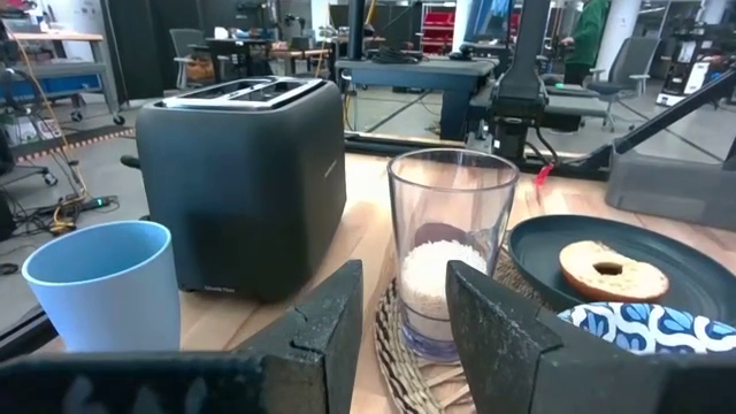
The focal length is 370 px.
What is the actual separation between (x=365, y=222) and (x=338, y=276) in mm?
412

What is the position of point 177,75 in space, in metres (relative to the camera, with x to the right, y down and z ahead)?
(-2.583, -1.802, 4.920)

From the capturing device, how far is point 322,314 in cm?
7.1

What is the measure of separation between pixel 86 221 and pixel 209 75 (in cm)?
306.2

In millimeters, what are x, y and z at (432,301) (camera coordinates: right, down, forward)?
(43, 64, 260)

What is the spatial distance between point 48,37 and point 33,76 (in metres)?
0.617

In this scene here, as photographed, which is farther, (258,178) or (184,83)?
(184,83)

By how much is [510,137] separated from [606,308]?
480 millimetres

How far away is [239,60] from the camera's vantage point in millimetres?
4772

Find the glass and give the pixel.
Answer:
(452, 248)

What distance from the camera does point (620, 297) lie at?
1.034ft

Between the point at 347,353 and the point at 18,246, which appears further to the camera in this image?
the point at 18,246

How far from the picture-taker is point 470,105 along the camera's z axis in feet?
3.393

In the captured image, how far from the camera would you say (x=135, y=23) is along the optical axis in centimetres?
442.9

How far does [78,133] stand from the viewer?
11.882 ft

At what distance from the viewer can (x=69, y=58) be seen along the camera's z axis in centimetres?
382.4

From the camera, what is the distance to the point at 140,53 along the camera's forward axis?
456.1cm

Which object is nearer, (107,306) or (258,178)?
(107,306)
